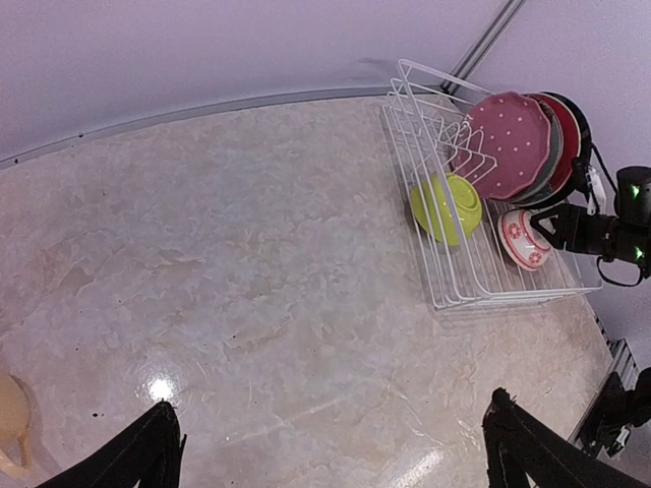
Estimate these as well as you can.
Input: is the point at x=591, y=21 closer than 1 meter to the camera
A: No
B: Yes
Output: B: Yes
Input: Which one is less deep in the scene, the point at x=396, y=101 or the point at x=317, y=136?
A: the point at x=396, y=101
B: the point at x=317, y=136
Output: B: the point at x=317, y=136
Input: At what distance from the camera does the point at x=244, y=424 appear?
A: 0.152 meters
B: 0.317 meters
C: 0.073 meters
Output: B: 0.317 meters
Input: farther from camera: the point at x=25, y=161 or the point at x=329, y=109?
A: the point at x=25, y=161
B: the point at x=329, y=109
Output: B: the point at x=329, y=109
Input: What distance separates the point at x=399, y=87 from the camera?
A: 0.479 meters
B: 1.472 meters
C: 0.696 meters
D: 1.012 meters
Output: C: 0.696 meters
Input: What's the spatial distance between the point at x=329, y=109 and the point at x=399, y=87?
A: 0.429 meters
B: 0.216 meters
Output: B: 0.216 meters
